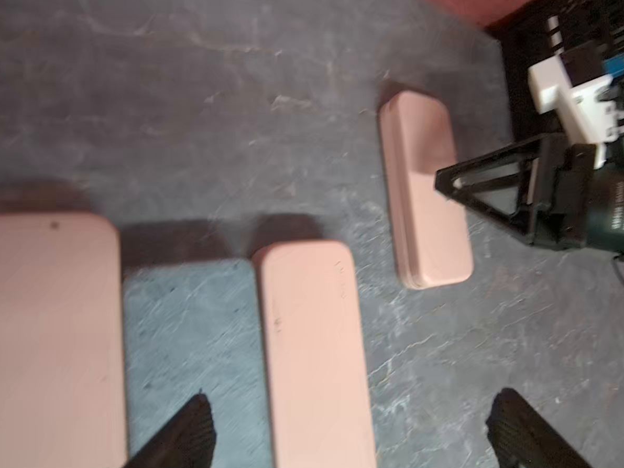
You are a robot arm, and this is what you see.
The pink case located at [415, 127]: how far in front of the fingers, along the direction the hand points (cm)? About 26.1 cm.
My fingers vs the pink case located at [415, 127]: how far apart, left to right (cm)? 5.7 cm right.
